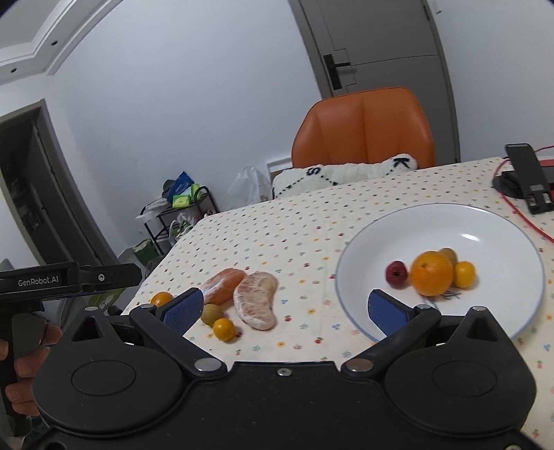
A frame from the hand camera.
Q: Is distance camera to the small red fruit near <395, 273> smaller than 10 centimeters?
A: No.
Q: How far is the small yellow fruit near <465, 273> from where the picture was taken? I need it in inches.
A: 7.6 inches.
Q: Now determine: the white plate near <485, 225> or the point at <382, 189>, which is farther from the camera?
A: The point at <382, 189>.
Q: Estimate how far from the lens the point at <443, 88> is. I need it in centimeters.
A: 128.4 centimeters.
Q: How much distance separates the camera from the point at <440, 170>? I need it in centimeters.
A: 43.8 centimeters.
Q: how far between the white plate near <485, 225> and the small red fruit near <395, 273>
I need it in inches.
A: 5.0 inches.
